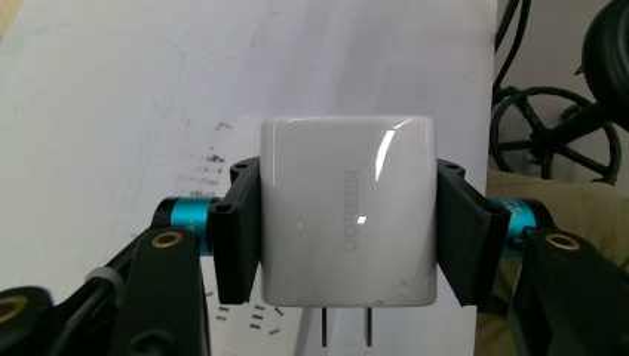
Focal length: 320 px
<question>Tell me whether pixel (76, 285) is closer to the camera than pixel (45, 79).</question>
<answer>yes</answer>
<question>Is pixel (171, 172) less than 0.2 meters away from where the picture was taken?</question>
<answer>no</answer>
<question>Taking pixel (336, 92) as the reference, how far behind it is pixel (597, 123) in depth?</question>
<answer>approximately 0.40 meters</answer>
